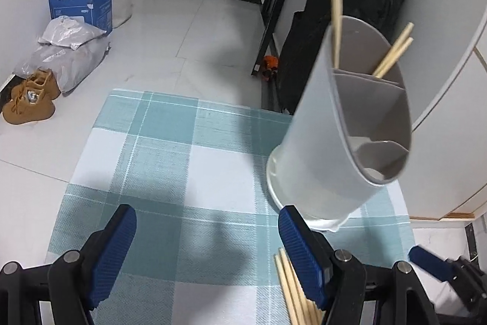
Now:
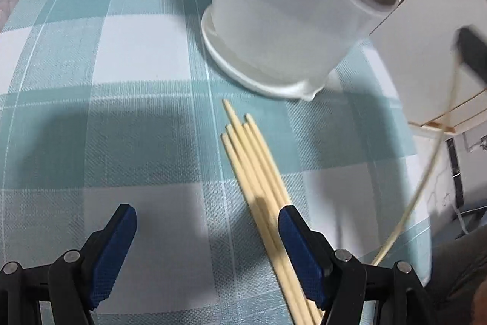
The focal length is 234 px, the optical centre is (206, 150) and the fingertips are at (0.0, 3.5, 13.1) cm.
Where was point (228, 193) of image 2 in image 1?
[273, 294]
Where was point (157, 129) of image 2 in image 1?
[229, 247]
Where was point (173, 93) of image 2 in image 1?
[243, 222]
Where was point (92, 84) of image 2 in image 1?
[184, 206]
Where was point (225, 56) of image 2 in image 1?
[280, 197]
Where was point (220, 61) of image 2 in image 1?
[276, 200]
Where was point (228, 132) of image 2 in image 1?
[280, 253]
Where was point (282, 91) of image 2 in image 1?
[314, 224]
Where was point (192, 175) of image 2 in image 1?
[251, 280]
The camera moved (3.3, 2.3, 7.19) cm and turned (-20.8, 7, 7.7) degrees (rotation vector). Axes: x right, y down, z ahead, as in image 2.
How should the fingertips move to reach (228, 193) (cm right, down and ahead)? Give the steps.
In image 1: (273, 294)
Lens distortion: too large to triangulate
Depth ~ 13.8 cm
Right of the camera = (x - centre x) * depth / focal length = (228 - 206) * 13.8 / 234 = 1.3 cm
Down from the camera = (y - centre y) * depth / focal length = (193 - 150) * 13.8 / 234 = 2.5 cm
Offset = (right, down, depth) - fingertips = (1.3, 2.5, 13.8) - (0.0, 3.5, 13.1) = (1.3, -1.0, 0.7) cm
Between the fingers? maybe
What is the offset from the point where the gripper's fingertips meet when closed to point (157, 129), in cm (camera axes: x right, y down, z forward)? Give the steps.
In image 1: (229, 247)
Lens distortion: too large to triangulate
Depth ~ 14.1 cm
Right of the camera = (x - centre x) * depth / focal length = (157 - 206) * 14.1 / 234 = -3.0 cm
Down from the camera = (y - centre y) * depth / focal length = (129 - 150) * 14.1 / 234 = -1.3 cm
Offset = (right, down, depth) - fingertips = (-3.0, -1.3, 14.1) - (0.0, 3.5, 13.1) = (-3.0, -4.8, 1.0) cm
Between the fingers? no
